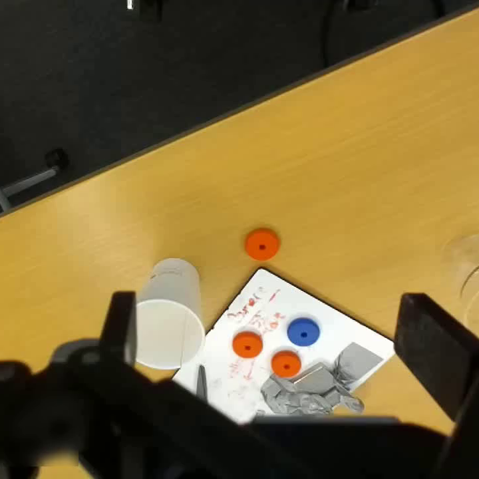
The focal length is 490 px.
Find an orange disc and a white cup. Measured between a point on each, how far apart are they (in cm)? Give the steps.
Orange disc: at (261, 241), depth: about 54.0 cm
White cup: at (169, 328), depth: about 52.4 cm
Difference in the image plane: about 13.8 cm
Depth difference = 54.0 - 52.4 = 1.6 cm
Straight-line distance = sqrt(difference in the image plane^2 + depth difference^2) = sqrt(13.8^2 + 1.6^2) = 13.9 cm
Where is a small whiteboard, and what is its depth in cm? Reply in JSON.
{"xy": [270, 303], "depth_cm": 57.9}
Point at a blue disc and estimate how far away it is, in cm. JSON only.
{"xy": [303, 331], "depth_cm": 58.0}
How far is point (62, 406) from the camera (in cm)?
11.1
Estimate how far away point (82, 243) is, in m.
0.59
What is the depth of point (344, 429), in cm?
9.4
